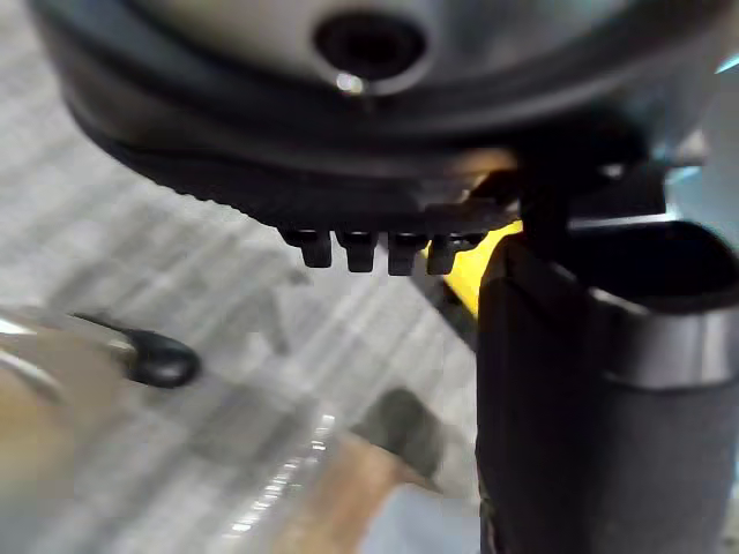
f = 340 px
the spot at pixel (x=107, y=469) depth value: 49.3 centimeters
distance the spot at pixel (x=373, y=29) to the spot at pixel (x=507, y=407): 5.9 centimeters
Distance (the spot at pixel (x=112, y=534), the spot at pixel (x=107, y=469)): 9.4 centimeters
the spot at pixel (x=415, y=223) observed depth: 7.4 centimeters
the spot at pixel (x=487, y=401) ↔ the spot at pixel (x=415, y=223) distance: 3.9 centimeters
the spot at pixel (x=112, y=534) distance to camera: 48.7 centimeters
